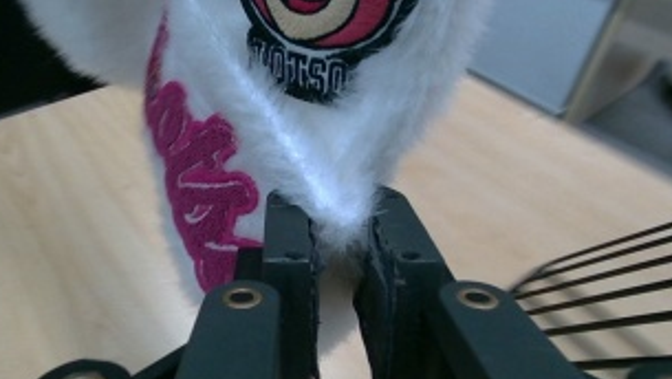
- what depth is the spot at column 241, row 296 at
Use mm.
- Depth: 70mm.
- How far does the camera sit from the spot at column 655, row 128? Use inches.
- That's 62in.
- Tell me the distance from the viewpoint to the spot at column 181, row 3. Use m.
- 0.10m from the camera.
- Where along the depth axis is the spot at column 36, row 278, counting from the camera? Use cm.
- I'd say 32cm.
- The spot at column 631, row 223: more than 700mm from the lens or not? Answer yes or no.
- no
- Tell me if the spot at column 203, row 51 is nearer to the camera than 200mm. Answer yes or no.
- yes
